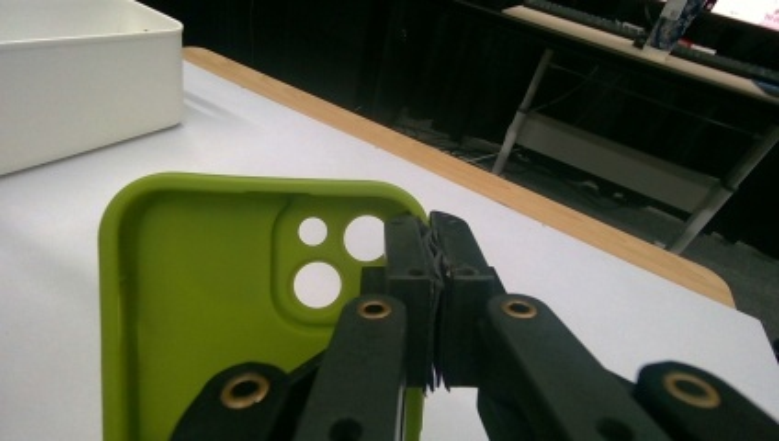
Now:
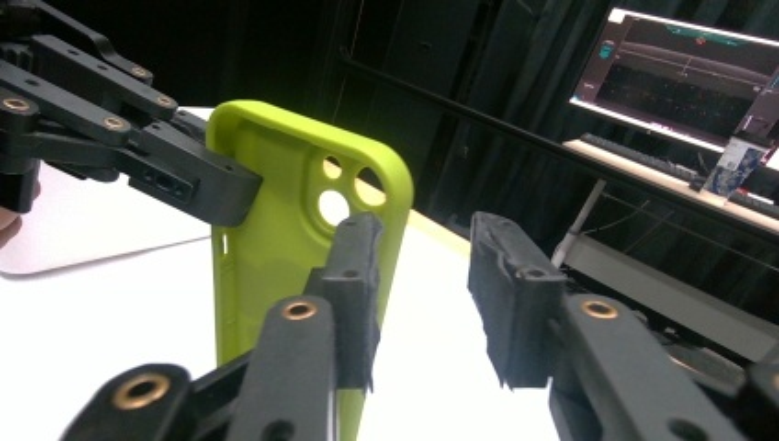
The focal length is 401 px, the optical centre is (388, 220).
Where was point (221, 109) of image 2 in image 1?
moved
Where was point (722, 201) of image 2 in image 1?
[664, 56]
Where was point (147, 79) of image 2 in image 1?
moved
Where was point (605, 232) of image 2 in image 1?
[555, 106]
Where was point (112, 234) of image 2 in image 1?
out of view
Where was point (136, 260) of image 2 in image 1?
out of view
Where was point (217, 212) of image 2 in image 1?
moved
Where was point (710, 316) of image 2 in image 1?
[652, 176]
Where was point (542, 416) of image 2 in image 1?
hidden
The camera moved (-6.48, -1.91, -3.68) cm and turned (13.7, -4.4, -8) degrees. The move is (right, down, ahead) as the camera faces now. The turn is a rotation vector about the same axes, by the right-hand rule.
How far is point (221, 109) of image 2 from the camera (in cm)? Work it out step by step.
Same point in image 1: it moved, so can't triangulate
Depth ≈ 14.1 cm
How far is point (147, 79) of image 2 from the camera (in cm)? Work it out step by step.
Same point in image 1: it moved, so can't triangulate
Depth ≈ 16.8 cm
